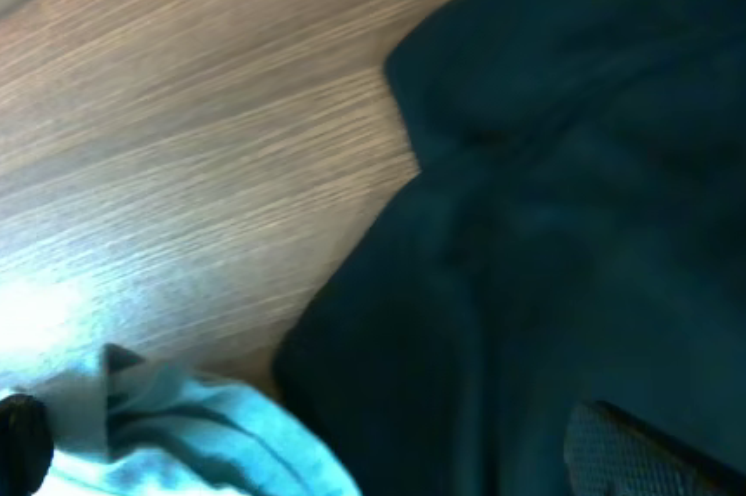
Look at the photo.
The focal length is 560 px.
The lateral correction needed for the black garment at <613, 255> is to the right.
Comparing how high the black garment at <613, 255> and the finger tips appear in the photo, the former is higher.
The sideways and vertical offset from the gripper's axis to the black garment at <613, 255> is 4.9 in to the right and 1.5 in down.
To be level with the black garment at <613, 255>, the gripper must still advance 5.2 in.
